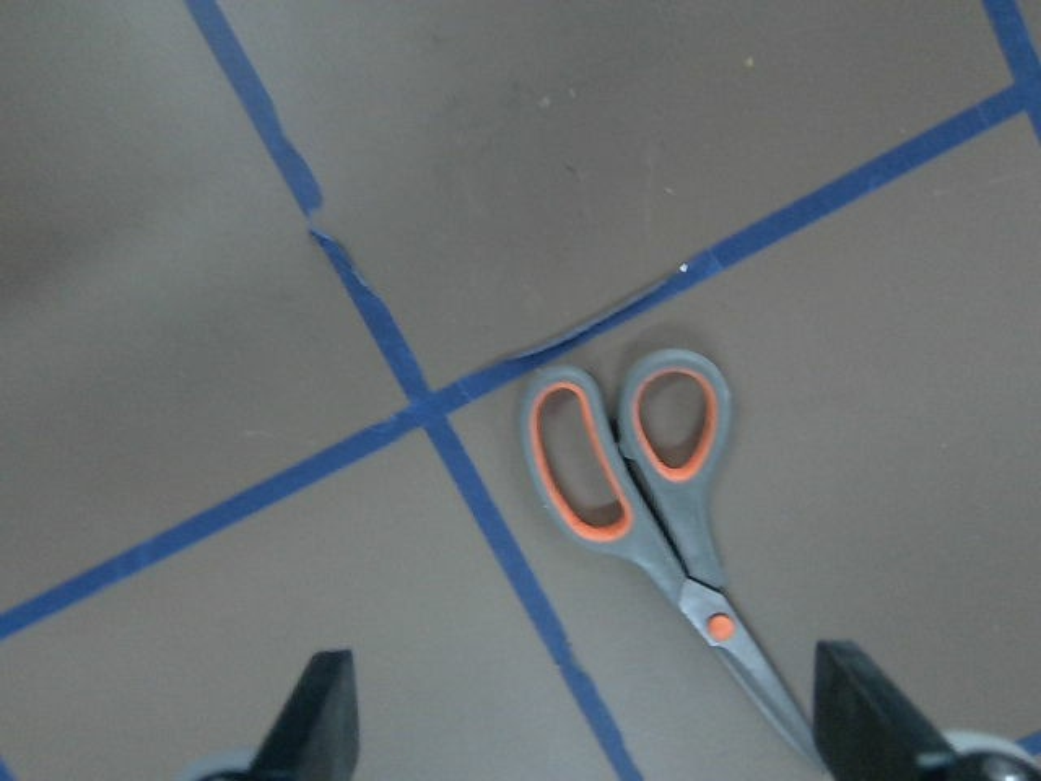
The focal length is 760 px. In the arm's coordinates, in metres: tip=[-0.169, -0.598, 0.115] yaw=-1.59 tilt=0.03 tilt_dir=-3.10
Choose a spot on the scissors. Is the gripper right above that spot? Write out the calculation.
Scissors: at (659, 529)
Spot straight below the gripper: (557, 503)
Error right in the picture ≈ 0.038 m
Error up in the picture ≈ -0.011 m
Picture right, in the arm's axes = (cos(yaw), sin(yaw)) = (cos(-1.59), sin(-1.59)) = (-0.019, -1.000)
Picture up, in the arm's axes = (-sin(yaw), cos(yaw)) = (1.000, -0.019)
Move = error right × picture right + error up × picture up = 0.038 × (-0.019, -1.000) + (-0.011) × (1.000, -0.019) = (-0.012, -0.038) m
Goal = tip + move = (-0.169, -0.598) + (-0.012, -0.038) = (-0.181, -0.636) m
Length of the move = √((-0.012)² + (-0.038)²) = 0.040 m
Lined up (within 0.02 m)? 0.040 ≥ 0.02, so no
